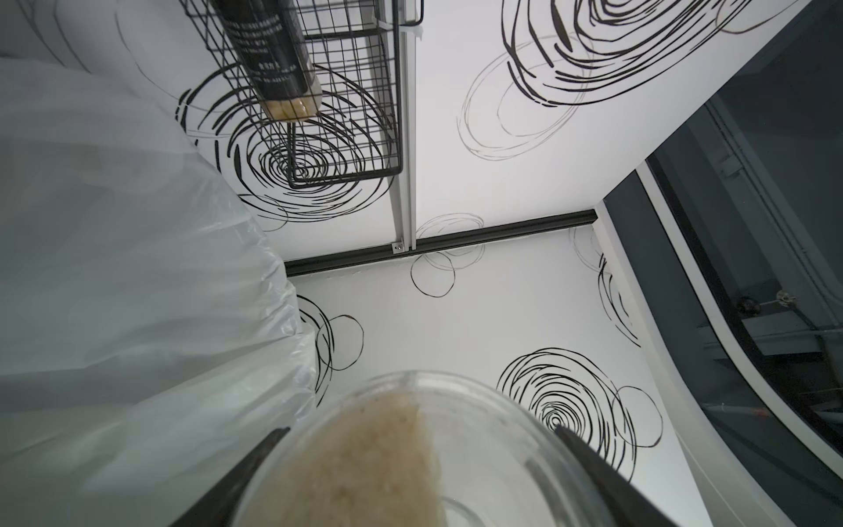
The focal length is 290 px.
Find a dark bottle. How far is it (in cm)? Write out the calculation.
Pixel: (269, 54)
Endpoints: (244, 67), (303, 38)
Apparent span = √((303 − 244)² + (67 − 38)²) = 66 px
True span ≈ 3.4 cm
Depth = focal length × true span ÷ apparent span = 290 × 3.4 ÷ 66 = 14.9 cm
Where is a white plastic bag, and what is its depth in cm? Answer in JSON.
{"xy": [137, 274], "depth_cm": 17.0}
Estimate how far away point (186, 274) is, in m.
0.19
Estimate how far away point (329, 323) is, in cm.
72.3
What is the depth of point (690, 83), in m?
0.46
